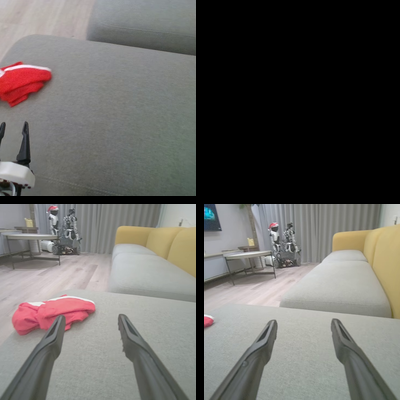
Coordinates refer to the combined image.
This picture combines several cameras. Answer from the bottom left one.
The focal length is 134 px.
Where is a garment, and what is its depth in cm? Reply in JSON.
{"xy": [52, 312], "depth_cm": 30.8}
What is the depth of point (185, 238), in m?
1.20
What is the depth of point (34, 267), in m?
2.13
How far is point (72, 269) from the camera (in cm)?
216.3
